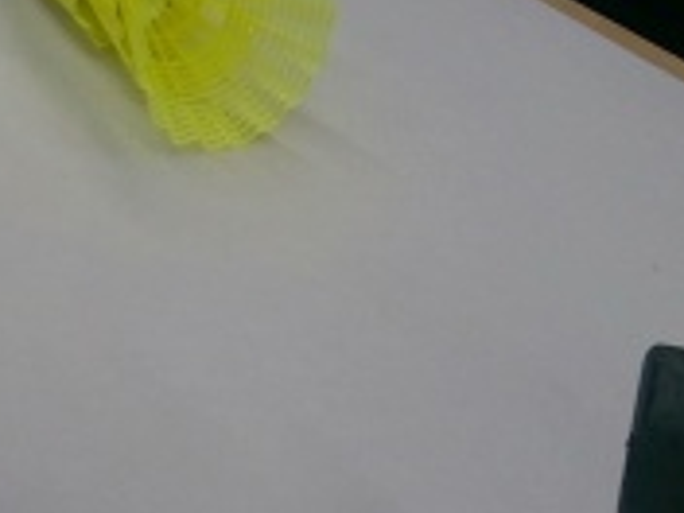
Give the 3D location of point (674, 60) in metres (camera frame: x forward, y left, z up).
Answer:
(0.515, -0.180, 0.107)

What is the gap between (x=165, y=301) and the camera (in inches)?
7.70

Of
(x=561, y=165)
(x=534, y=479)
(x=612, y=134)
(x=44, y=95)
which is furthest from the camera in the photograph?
(x=612, y=134)

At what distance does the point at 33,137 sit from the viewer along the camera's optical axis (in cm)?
22.7

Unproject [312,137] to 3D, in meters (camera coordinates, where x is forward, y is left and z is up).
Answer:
(0.277, 0.010, 0.037)

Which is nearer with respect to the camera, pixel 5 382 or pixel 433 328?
pixel 5 382

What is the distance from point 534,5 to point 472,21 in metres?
0.061

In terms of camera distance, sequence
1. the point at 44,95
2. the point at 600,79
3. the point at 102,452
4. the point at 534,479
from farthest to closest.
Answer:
1. the point at 600,79
2. the point at 44,95
3. the point at 534,479
4. the point at 102,452

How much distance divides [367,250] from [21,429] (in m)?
0.114

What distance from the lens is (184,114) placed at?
9.87 inches

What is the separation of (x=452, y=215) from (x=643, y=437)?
0.175 metres

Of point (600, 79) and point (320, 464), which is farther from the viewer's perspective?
point (600, 79)

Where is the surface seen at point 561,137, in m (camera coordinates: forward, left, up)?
(0.340, -0.080, 0.043)

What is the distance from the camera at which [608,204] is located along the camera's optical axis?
0.309 meters

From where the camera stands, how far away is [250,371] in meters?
0.188

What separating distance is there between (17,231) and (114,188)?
33 mm

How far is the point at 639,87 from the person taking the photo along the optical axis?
1.335 feet

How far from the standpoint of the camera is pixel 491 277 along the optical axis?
0.250 m

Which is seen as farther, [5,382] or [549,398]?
[549,398]

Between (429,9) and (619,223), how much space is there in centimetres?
15.0

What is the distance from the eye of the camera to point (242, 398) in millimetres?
181

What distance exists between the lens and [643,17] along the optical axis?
5.499 feet

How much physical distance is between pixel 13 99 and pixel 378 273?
11.7 centimetres
